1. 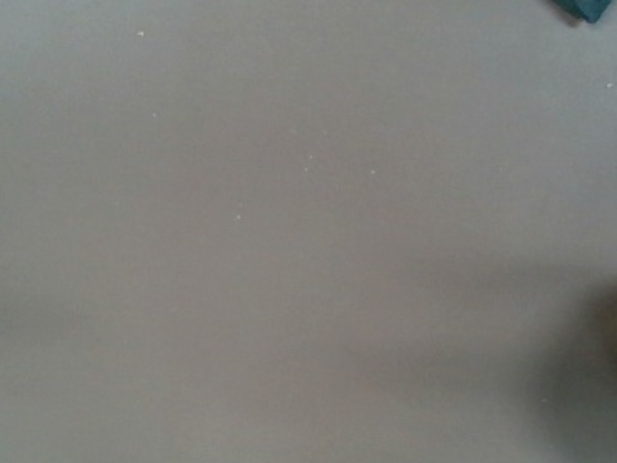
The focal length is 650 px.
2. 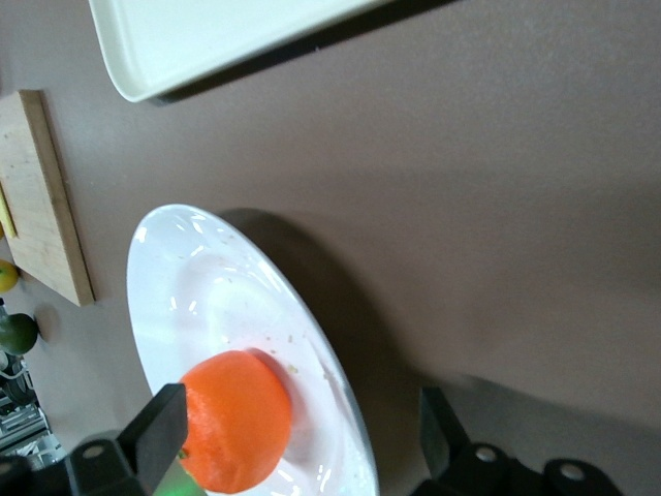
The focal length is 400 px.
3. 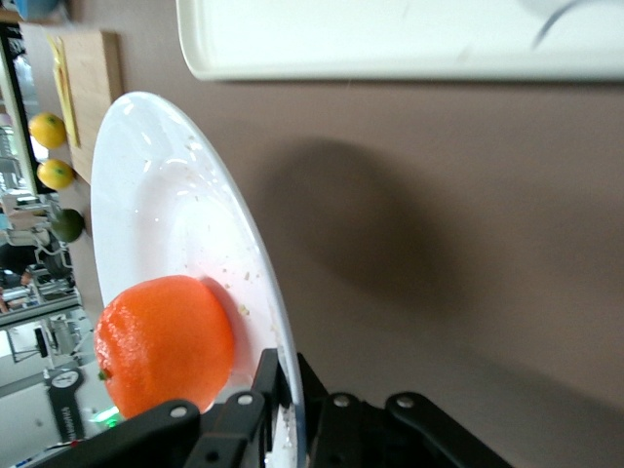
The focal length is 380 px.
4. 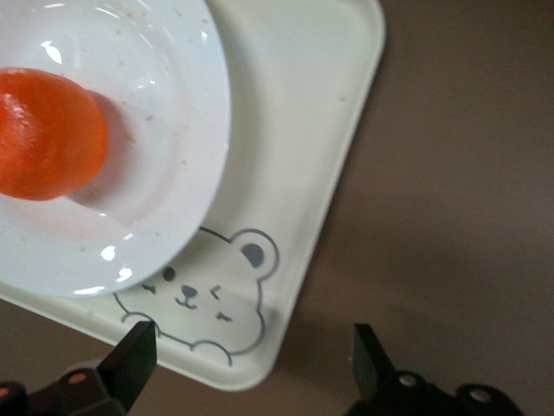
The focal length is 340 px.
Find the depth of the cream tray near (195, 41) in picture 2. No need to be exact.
Roughly 0.20 m.
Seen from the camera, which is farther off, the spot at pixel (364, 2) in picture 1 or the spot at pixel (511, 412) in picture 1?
The spot at pixel (511, 412) in picture 1.
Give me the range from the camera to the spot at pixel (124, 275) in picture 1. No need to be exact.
Roughly 0.55 m.
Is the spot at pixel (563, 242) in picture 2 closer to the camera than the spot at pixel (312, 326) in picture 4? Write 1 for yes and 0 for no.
1
